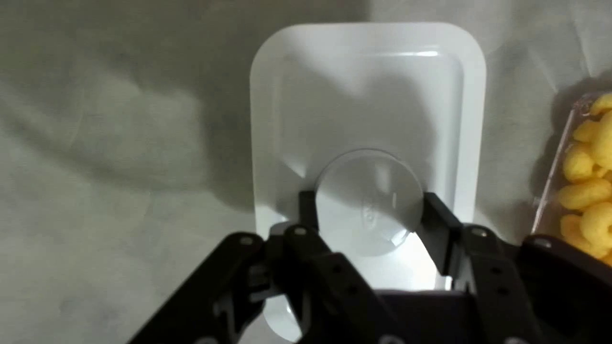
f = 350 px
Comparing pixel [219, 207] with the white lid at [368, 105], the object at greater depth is pixel [219, 207].
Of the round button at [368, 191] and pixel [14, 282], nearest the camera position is the round button at [368, 191].
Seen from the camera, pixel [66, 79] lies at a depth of 0.233 metres.
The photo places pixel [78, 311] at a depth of 0.292 metres.
